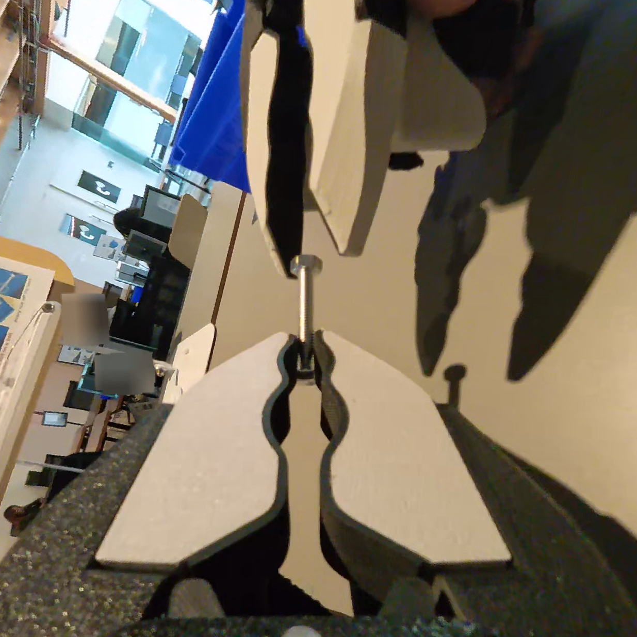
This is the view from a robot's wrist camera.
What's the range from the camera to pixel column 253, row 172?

I'd estimate 169 mm.

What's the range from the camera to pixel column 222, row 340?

I'd estimate 440 mm.

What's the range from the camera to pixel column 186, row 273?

I'd estimate 2715 mm.

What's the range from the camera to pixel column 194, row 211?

I'd estimate 2112 mm.

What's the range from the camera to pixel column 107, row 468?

I'd estimate 75 mm.

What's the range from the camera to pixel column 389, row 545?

I'd estimate 62 mm.

